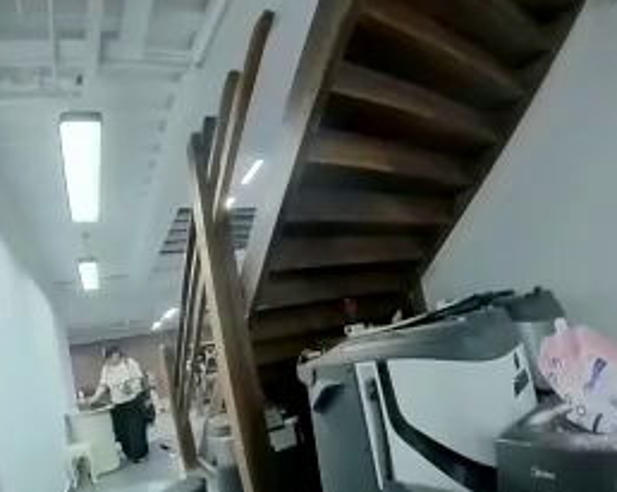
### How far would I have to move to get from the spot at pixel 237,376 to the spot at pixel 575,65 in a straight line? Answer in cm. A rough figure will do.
Around 226 cm.

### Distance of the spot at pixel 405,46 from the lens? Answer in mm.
The camera is 1274 mm from the spot at pixel 405,46.

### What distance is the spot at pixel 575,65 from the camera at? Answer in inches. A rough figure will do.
I'd estimate 59 in.

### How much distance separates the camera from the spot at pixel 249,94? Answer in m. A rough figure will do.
Approximately 1.50 m.

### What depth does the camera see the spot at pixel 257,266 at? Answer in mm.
1640 mm from the camera.

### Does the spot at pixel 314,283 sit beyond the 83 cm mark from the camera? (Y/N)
Y

